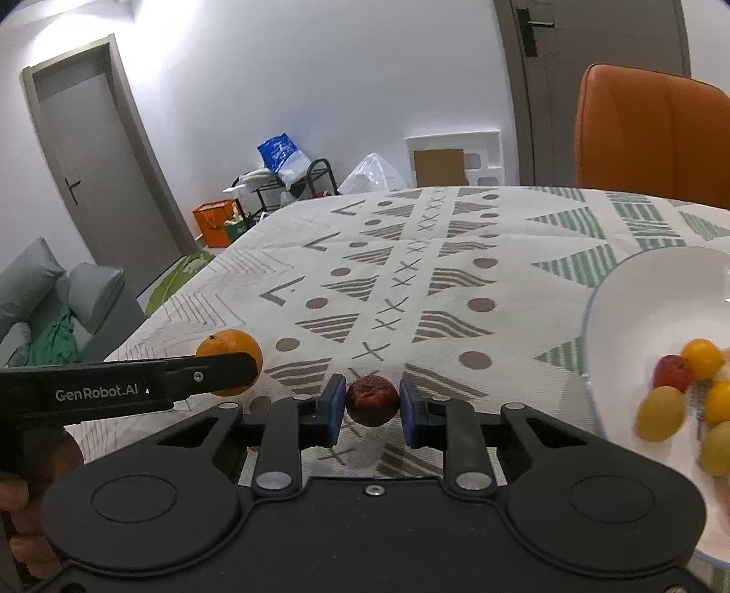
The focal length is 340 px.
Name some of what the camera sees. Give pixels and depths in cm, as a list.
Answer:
- small wrinkled dark red fruit [372, 400]: 11.6 cm
- white bowl [607, 310]: 15.0 cm

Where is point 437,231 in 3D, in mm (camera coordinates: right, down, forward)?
(60, -66, 318)

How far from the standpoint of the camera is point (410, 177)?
163.5 centimetres

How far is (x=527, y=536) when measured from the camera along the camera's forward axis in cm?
3.9

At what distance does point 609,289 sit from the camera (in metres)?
0.156

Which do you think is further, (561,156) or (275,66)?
(275,66)

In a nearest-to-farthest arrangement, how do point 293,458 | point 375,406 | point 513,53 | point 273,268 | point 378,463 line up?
1. point 293,458
2. point 375,406
3. point 378,463
4. point 273,268
5. point 513,53

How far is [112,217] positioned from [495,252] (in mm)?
2620

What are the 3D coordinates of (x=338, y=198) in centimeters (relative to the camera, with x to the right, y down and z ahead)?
(-5.1, -14.4, 46.3)

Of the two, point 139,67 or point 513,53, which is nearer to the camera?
point 513,53

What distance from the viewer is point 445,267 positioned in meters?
0.258

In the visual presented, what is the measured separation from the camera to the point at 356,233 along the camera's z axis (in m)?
0.355

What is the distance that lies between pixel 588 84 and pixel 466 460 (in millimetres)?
619

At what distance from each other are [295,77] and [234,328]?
1752 mm

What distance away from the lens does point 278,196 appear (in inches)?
73.00

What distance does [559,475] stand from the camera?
5.3cm

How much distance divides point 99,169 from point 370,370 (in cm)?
265.6

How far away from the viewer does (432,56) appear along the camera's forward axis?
121.6 cm
